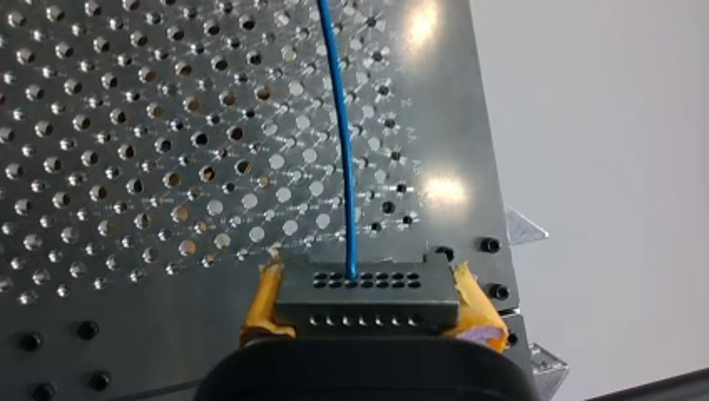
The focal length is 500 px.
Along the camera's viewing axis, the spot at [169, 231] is 29cm out.
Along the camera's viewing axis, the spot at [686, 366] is 37cm out.
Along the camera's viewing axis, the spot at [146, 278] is 29cm out.
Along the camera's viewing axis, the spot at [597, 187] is 34cm out.
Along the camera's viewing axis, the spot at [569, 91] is 33cm out.
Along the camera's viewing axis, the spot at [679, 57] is 35cm out.
